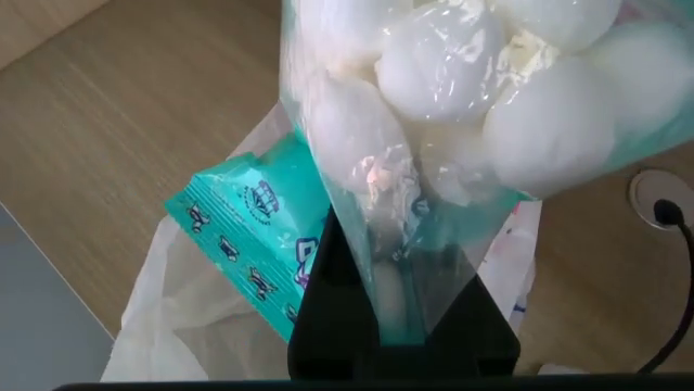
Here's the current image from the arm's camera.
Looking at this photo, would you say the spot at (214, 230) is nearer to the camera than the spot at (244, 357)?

Yes.

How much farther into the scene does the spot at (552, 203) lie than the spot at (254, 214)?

About 17.7 cm.

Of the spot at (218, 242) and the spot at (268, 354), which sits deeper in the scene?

It's the spot at (268, 354).

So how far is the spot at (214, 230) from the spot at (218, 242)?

~0.5 cm

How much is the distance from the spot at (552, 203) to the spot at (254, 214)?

27.8 cm

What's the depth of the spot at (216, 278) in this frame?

It's roughly 26.7 cm from the lens.

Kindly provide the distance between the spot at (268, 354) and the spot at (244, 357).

Somewhere around 1.7 cm.

